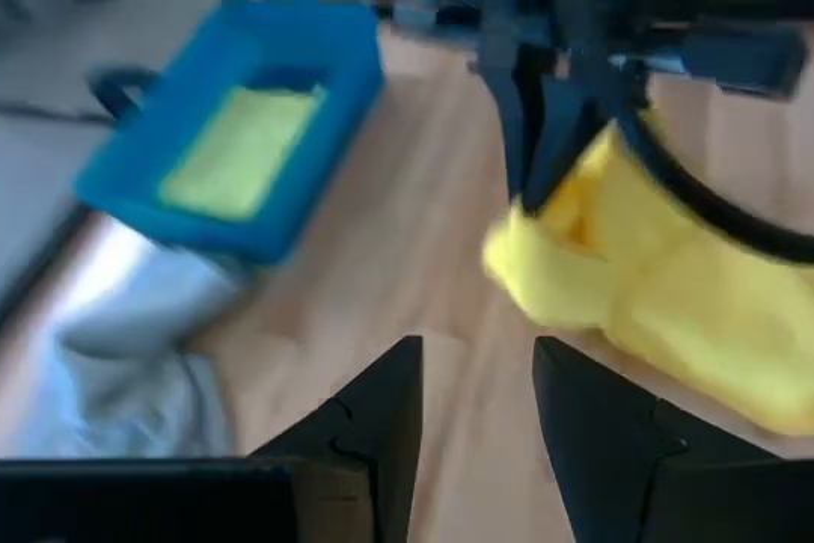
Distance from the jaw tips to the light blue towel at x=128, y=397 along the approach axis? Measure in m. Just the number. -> 0.182
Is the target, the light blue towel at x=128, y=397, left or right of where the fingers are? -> left
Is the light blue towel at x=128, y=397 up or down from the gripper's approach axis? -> down
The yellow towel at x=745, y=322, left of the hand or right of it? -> right
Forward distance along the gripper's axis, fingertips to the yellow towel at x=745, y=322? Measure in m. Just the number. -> 0.153
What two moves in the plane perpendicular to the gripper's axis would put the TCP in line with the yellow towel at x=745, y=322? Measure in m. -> right: 0.161, down: 0.063
